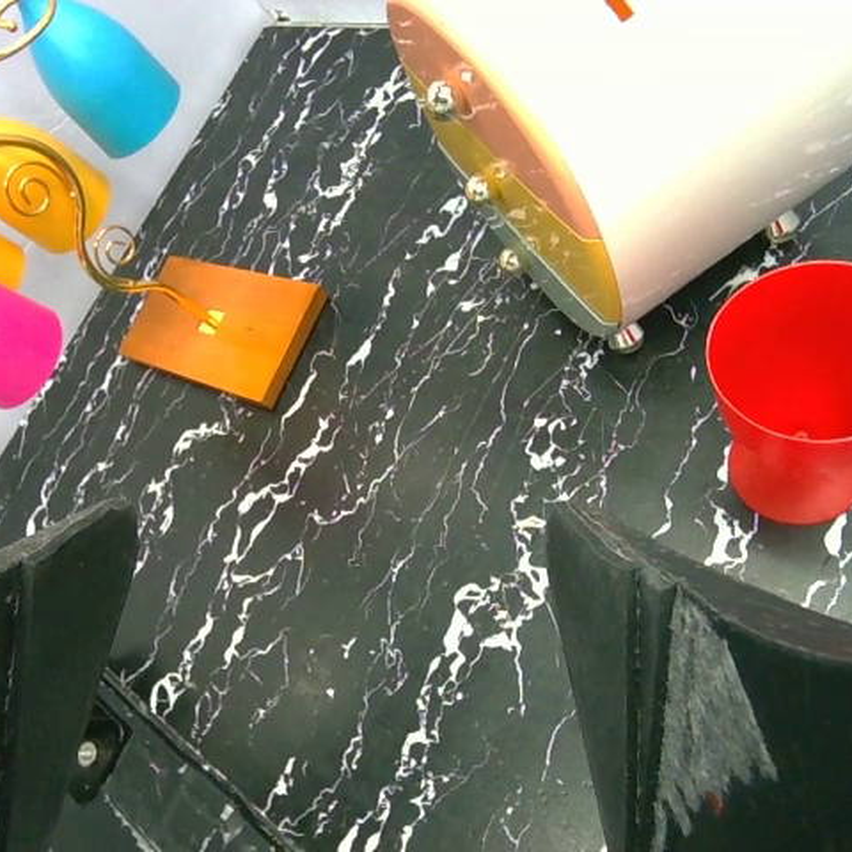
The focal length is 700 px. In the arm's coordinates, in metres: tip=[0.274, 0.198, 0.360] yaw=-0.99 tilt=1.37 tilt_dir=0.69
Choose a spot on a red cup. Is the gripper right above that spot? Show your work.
Red cup: pixel (824, 350)
Going straight down, the gripper lands at: (614, 680)
Gap right in the picture ≈ 0.140 m
Gap up in the picture ≈ 0.131 m
Picture right, in the arm's axes = (cos(yaw), sin(yaw)) = (cos(-0.99), sin(-0.99)) = (0.549, -0.836)
Picture up, in the arm's axes = (-sin(yaw), cos(yaw)) = (0.836, 0.549)
Move = gap right · picture right + gap up · picture up = 0.140 · (0.549, -0.836) + 0.131 · (0.836, 0.549) = (0.186, -0.045) m
Goal = tip + move = (0.274, 0.198) + (0.186, -0.045) = (0.460, 0.153) m
Length of the move = √(0.186² + (-0.045)²) = 0.191 m
Lined up (within 0.02 m)? 0.191 ≥ 0.02, so no
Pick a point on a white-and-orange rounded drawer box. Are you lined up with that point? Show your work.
White-and-orange rounded drawer box: pixel (627, 137)
Going straight down, the gripper lands at: (614, 680)
Gap right in the picture ≈ 0.076 m
Gap up in the picture ≈ 0.206 m
Picture right, in the arm's axes = (cos(yaw), sin(yaw)) = (cos(-0.99), sin(-0.99)) = (0.549, -0.836)
Picture up, in the arm's axes = (-sin(yaw), cos(yaw)) = (0.836, 0.549)
Move = gap right · picture right + gap up · picture up = 0.076 · (0.549, -0.836) + 0.206 · (0.836, 0.549) = (0.214, 0.050) m
Goal = tip + move = (0.274, 0.198) + (0.214, 0.050) = (0.488, 0.248) m
Length of the move = √(0.214² + 0.050²) = 0.220 m
Lined up (within 0.02 m)? 0.220 ≥ 0.02, so no
